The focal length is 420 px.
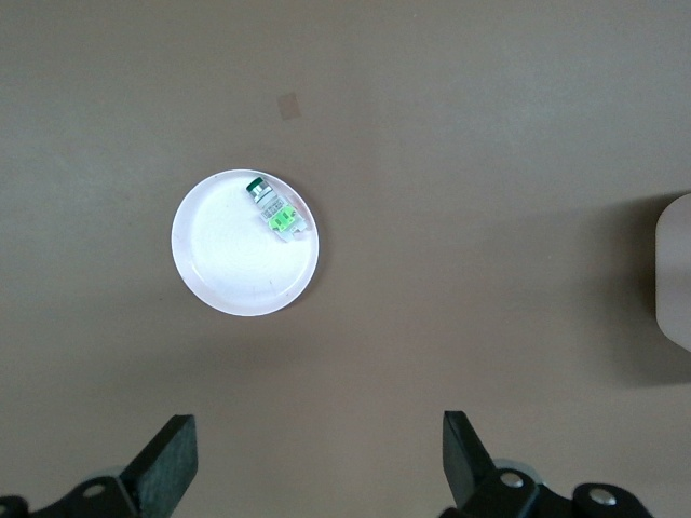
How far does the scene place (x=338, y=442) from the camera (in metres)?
0.587

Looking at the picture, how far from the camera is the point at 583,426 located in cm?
57.3

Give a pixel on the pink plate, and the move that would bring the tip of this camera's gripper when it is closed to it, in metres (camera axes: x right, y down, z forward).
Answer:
[232, 285], offset (-0.142, -0.034, 0.384)

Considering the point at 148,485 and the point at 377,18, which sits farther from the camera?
the point at 377,18

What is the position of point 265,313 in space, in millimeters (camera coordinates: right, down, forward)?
(-107, 64, 536)

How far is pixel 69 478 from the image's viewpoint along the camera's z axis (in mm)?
606

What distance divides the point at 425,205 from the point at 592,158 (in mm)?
211

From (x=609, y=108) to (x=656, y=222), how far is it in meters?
0.155

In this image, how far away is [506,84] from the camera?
19.63 inches

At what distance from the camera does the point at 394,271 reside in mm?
541

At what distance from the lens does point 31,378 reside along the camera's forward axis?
1.906 feet

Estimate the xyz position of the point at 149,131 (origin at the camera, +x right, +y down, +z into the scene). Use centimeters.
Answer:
(-24.9, -16.5, 51.8)

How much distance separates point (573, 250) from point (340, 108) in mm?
344

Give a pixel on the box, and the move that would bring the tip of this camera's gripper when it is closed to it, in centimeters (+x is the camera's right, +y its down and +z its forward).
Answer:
[675,271], offset (39.4, -5.3, 32.3)

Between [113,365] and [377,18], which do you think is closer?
[377,18]

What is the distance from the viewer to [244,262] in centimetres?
54.3

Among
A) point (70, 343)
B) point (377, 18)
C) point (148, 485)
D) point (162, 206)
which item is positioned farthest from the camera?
point (70, 343)

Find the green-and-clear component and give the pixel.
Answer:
(275, 212)

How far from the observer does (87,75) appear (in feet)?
1.671

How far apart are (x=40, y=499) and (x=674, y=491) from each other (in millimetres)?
912
